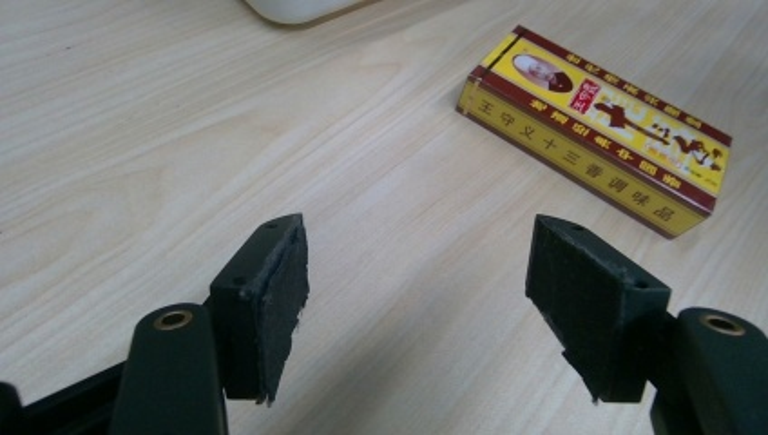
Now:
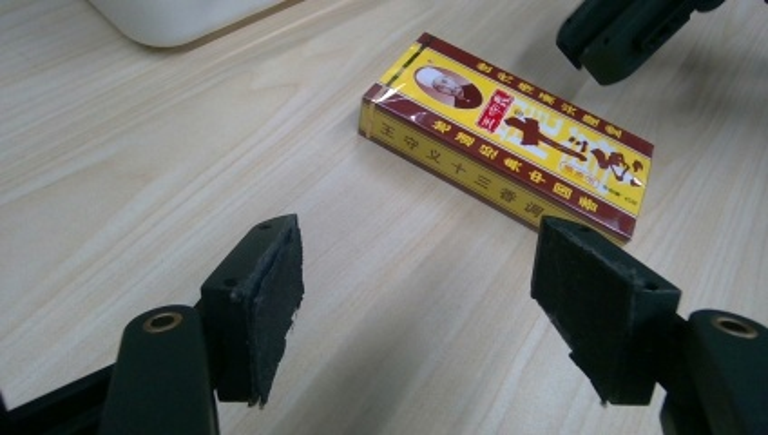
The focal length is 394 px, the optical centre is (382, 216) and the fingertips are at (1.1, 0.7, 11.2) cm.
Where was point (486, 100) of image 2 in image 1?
[576, 87]
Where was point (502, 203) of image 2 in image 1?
[586, 179]
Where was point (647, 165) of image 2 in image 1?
[726, 154]
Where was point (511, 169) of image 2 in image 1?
[601, 146]
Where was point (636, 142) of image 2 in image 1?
[715, 133]
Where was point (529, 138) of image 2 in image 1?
[616, 122]
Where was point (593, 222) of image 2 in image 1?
[675, 196]
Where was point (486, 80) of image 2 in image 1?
[575, 70]
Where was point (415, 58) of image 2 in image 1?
[512, 46]
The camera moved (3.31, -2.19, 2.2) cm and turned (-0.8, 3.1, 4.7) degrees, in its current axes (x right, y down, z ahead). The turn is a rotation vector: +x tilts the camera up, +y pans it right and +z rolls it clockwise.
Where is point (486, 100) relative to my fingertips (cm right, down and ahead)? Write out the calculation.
Same point in image 1: (576, 87)
Lens distortion: small
Without the rotation = (576, 87) rotated by (0.8, -3.1, -4.7) degrees = (540, 70)
Shift in x = 540 - 486 = 54 px
Pixels from centre = 540 - 382 = 158 px
Depth = (focal length · move right - pixels from centre · move ahead) / shift = (394 · 3.31 - 158 · 2.2) / 54 = (1304.14 - 347.6) / 54 = 956.54 / 54 = 17.7 cm
Right of the camera = (x - centre x) · depth / focal length = (486 - 382) · 17.7 / 394 = 4.7 cm
Down from the camera = (y - centre y) · depth / focal length = (100 - 216) · 17.7 / 394 = -5.2 cm
Offset = (right, down, depth) - fingertips = (4.7, -5.2, 17.7) - (1.1, 0.7, 11.2) = (3.6, -5.9, 6.5) cm
Would closing now pinch that exact spot? no
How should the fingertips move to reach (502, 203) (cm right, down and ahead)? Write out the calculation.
Same point in image 1: (586, 179)
Lens distortion: small
Without the rotation = (586, 179) rotated by (0.8, -3.1, -4.7) degrees = (556, 159)
Shift in x = 556 - 502 = 54 px
Pixels from centre = 556 - 382 = 174 px
Depth = (focal length · move right - pixels from centre · move ahead) / shift = (394 · 3.31 - 174 · 2.2) / 54 = (1304.14 - 382.8) / 54 = 921.34 / 54 = 17.1 cm
Right of the camera = (x - centre x) · depth / focal length = (502 - 382) · 17.1 / 394 = 5.2 cm
Down from the camera = (y - centre y) · depth / focal length = (203 - 216) · 17.1 / 394 = -0.6 cm
Offset = (right, down, depth) - fingertips = (5.2, -0.6, 17.1) - (1.1, 0.7, 11.2) = (4.1, -1.3, 5.9) cm
Would closing now pinch that exact spot? no
